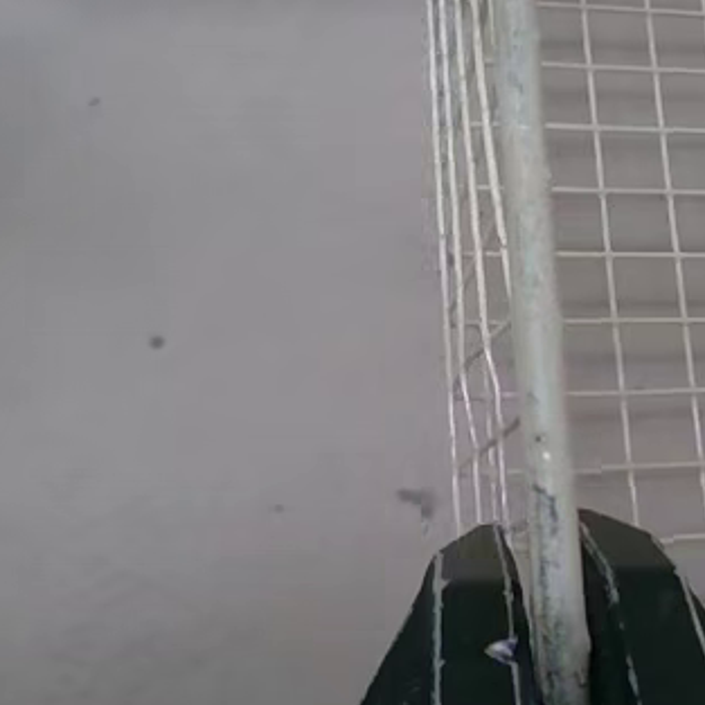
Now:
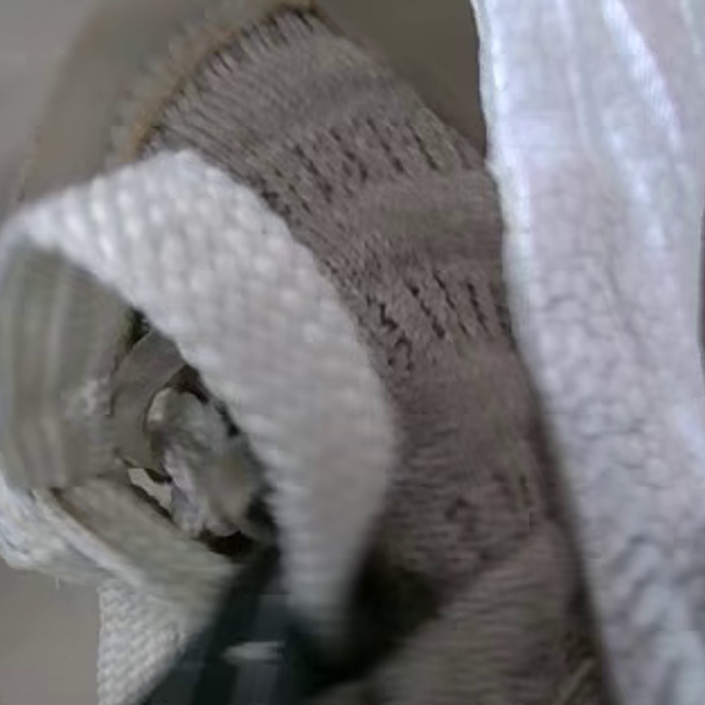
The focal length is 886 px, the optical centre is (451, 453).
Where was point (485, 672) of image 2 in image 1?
moved
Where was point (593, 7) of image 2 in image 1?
out of view
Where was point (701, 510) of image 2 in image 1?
moved
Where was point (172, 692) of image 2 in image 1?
on the gripper
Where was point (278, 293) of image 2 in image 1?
moved
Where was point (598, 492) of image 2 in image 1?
moved
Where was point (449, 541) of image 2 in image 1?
moved
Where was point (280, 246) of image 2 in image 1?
moved
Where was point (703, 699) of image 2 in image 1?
moved
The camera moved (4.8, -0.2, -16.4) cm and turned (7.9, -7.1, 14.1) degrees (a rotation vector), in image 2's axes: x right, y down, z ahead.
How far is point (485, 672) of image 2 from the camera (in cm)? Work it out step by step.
In image 1: it moved, so can't triangulate
Estimated depth ≈ 8.2 cm
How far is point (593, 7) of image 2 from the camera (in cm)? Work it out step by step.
In image 1: out of view, so can't triangulate
Estimated depth ≈ 11.7 cm
